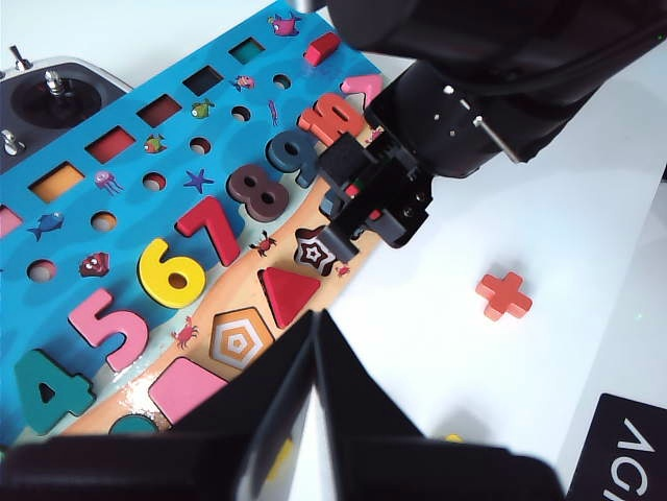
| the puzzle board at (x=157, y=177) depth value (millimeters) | 305 |
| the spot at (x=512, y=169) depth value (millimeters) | 403 |
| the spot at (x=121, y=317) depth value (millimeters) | 259 |
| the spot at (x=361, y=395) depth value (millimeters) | 81 |
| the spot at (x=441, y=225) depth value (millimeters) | 363 |
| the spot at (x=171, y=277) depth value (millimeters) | 280 |
